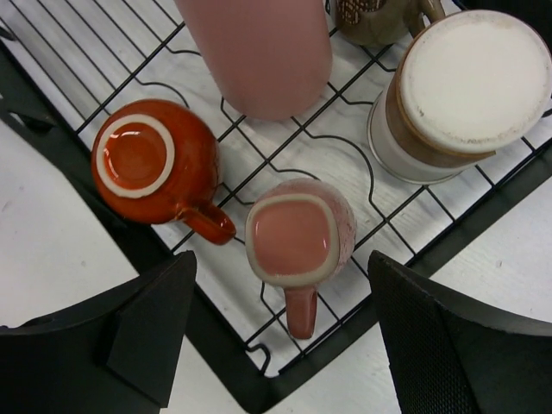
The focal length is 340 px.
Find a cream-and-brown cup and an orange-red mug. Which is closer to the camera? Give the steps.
Cream-and-brown cup: at (461, 86), depth: about 14.9 cm
Orange-red mug: at (154, 165), depth: about 19.8 cm
Compare the depths: 14.9 < 19.8
Closer: cream-and-brown cup
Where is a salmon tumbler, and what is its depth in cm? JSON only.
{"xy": [259, 52], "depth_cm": 16.4}
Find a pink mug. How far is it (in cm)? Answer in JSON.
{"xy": [300, 236], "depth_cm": 15.4}
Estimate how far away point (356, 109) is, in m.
0.244
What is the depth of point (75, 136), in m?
0.266
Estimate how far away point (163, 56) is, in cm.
26.4
